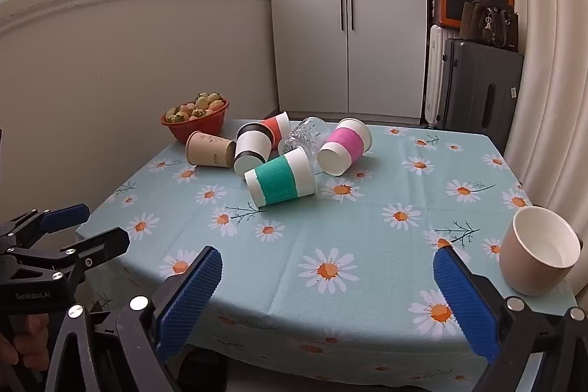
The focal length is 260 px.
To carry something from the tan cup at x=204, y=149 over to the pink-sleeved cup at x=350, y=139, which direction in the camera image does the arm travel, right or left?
right
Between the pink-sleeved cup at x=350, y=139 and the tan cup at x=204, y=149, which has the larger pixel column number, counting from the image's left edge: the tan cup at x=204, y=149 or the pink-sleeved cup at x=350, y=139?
the pink-sleeved cup
